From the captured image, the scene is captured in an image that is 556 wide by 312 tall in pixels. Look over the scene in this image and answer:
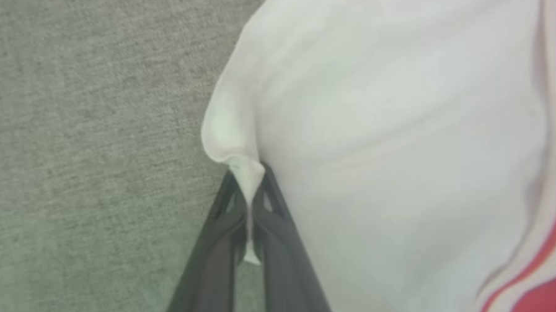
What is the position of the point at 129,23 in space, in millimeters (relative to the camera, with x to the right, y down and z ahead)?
(-49, -44, 96)

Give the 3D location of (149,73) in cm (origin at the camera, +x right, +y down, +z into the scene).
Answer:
(-4.3, -2.7, 9.7)

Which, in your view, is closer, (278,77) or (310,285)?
(310,285)

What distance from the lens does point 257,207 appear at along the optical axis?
0.280 feet

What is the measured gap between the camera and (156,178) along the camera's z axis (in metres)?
0.10

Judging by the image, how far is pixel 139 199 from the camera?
101 millimetres

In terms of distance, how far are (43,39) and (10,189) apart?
0.179ft

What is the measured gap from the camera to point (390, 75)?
3.83 inches

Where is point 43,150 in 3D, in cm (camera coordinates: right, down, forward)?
(-8.1, -0.2, 9.9)

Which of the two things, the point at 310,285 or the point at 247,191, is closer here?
the point at 310,285

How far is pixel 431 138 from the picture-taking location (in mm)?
99

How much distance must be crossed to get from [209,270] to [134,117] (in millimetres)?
60

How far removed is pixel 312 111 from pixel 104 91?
70mm

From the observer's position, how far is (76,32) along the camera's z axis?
0.10 m

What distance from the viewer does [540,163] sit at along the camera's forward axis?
9.9 cm

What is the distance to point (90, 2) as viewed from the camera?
95mm

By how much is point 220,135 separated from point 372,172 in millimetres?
51

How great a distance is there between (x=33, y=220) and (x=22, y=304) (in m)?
0.03

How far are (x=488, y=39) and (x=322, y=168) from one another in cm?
6.7

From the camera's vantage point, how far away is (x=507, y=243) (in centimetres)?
10.2

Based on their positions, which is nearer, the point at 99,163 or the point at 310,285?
the point at 310,285
